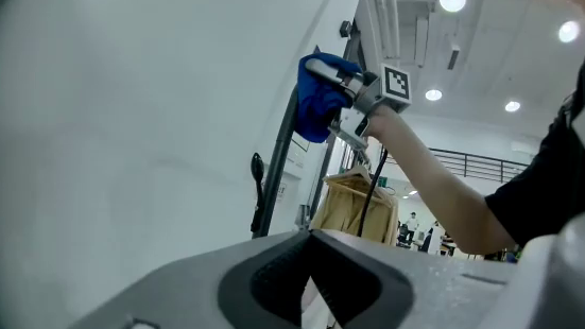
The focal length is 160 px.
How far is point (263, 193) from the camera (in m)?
0.244
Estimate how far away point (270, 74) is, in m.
0.712
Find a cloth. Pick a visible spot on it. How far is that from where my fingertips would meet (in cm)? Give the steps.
Where the fingertips would meet: pixel (322, 229), depth: about 11.0 cm
Cloth: pixel (319, 97), depth: about 27.6 cm
Ahead = object depth - fingertip depth = 27.6 - 11.0 = 16.6 cm
Right of the fingertips: about 0.5 cm
Down from the fingertips: about -15.8 cm
Straight-line distance = sqrt(ahead^2 + right^2 + down^2) = sqrt(16.6^2 + 0.5^2 + (-15.8)^2) = 22.9 cm
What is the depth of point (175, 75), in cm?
36.7
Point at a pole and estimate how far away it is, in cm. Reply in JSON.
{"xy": [273, 171], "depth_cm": 25.4}
